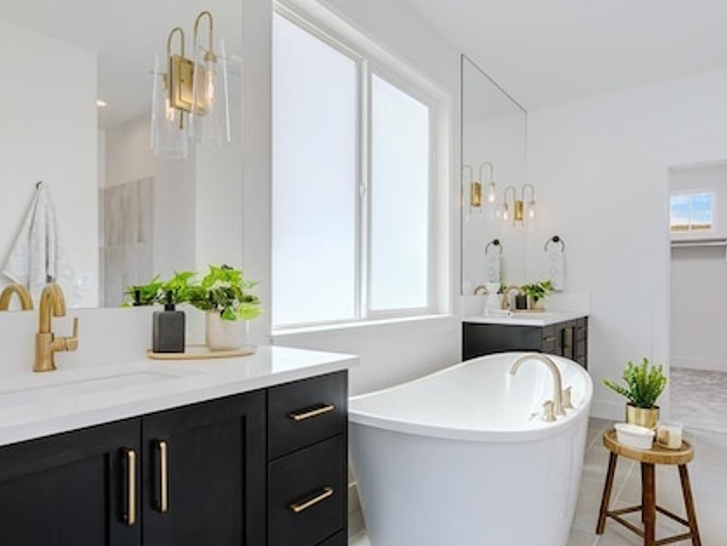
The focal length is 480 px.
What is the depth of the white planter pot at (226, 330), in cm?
167.1
